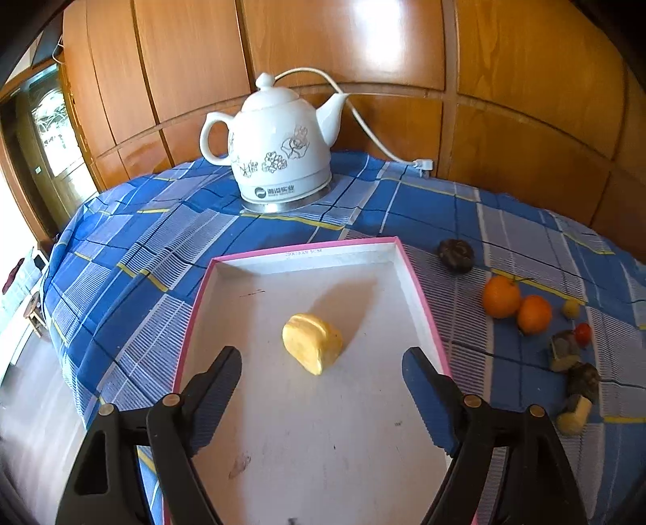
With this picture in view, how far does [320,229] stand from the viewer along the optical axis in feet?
0.98

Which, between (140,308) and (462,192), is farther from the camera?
(462,192)

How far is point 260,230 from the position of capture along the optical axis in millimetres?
311

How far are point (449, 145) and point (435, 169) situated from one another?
58 millimetres

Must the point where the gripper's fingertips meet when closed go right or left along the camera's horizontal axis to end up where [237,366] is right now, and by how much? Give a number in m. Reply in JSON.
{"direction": "left", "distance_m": 0.038}

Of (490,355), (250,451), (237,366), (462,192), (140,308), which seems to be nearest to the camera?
(237,366)

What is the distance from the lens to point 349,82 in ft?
1.10

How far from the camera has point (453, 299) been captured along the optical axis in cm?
21.5

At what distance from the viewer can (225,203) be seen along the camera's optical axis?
1.241 ft

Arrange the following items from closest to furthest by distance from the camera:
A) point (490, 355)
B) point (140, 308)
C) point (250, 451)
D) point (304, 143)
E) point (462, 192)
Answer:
point (250, 451)
point (490, 355)
point (140, 308)
point (304, 143)
point (462, 192)

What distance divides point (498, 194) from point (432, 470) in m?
0.44

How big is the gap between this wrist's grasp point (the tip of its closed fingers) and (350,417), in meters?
0.07

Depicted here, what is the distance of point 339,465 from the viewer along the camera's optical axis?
13.0 centimetres

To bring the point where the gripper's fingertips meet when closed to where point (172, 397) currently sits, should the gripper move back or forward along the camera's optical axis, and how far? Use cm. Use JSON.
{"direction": "back", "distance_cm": 6.1}

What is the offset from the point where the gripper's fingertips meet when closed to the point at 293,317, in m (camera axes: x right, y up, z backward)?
(-0.021, 0.007, -0.058)

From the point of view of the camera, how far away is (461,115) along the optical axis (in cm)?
30.3

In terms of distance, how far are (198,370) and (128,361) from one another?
0.10m

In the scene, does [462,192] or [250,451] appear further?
[462,192]

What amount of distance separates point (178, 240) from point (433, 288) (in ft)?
1.07

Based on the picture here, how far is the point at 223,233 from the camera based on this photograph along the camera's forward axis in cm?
32.2

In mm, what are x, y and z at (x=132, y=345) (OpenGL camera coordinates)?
(-208, -70, -209)

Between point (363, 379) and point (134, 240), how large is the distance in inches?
17.64

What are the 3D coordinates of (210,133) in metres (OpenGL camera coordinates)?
(-0.289, 0.386, -0.516)

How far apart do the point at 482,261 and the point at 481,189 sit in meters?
0.20

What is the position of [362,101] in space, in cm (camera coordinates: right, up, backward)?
(7.4, 32.6, -35.7)

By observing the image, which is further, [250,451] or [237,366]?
[250,451]

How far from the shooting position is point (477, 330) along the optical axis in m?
0.19
